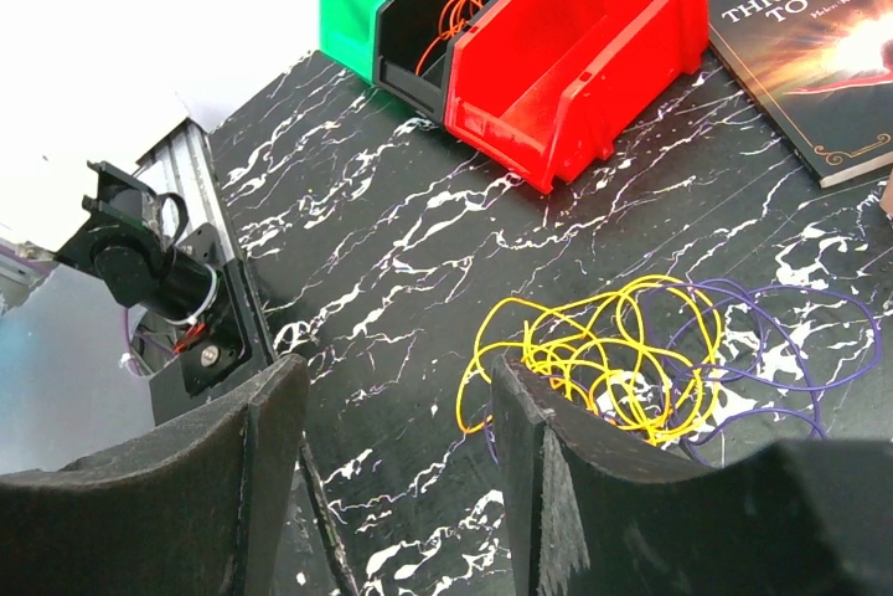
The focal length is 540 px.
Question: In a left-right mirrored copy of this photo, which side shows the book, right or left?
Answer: Left

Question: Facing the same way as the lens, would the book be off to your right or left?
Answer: Right

